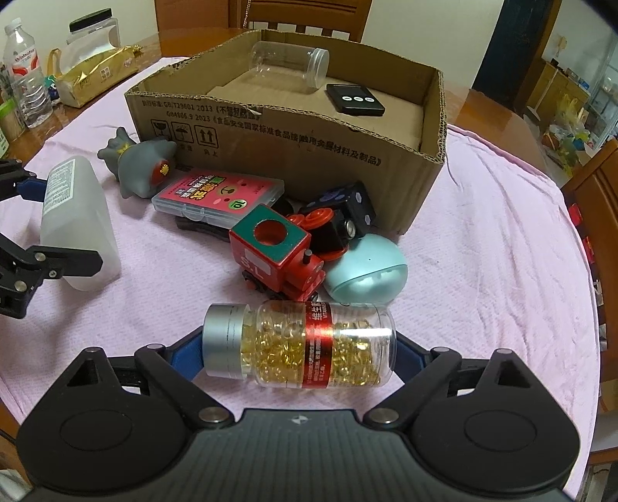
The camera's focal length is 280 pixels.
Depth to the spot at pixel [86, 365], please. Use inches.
2.7 inches.

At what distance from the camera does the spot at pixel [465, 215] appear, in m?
0.237 meters.

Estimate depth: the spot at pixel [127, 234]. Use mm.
199 millimeters.

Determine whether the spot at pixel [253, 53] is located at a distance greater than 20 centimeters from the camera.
Yes.

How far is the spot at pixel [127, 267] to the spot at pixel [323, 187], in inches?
6.1 inches.

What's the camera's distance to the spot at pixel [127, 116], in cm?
28.8 centimeters.

